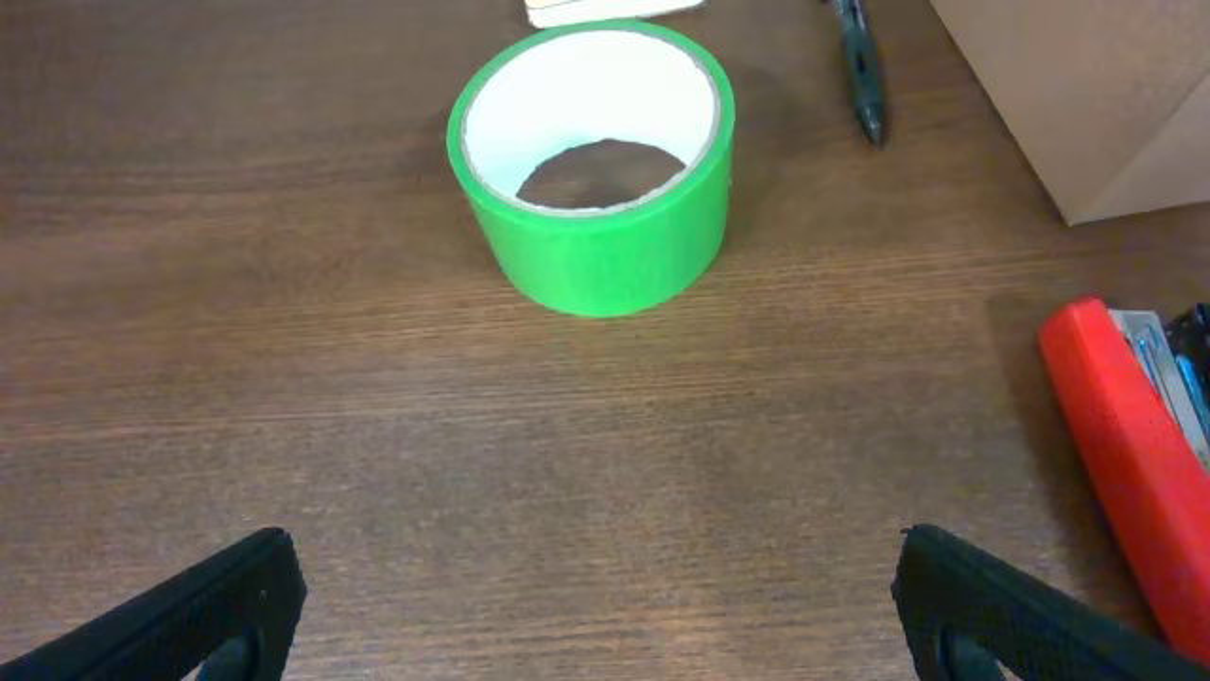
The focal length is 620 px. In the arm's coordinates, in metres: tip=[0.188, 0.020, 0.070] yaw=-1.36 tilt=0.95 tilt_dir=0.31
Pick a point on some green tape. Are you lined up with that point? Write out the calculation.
Green tape: pixel (590, 84)
Going straight down, the gripper lands at: (641, 605)
Gap right in the image ≈ -0.013 m
Gap up in the image ≈ 0.173 m
Image right, in the arm's axes = (cos(yaw), sin(yaw)) = (cos(-1.36), sin(-1.36)) = (0.209, -0.978)
Image up, in the arm's axes = (-sin(yaw), cos(yaw)) = (0.978, 0.209)
Move = gap right · image right + gap up · image up = -0.013 · (0.209, -0.978) + 0.173 · (0.978, 0.209) = (0.166, 0.049) m
Target = tip + move = (0.188, 0.020) + (0.166, 0.049) = (0.354, 0.069) m
Length of the move = √(0.166² + 0.049²) = 0.173 m
Lined up (within 0.02 m)? 0.173 ≥ 0.02, so no
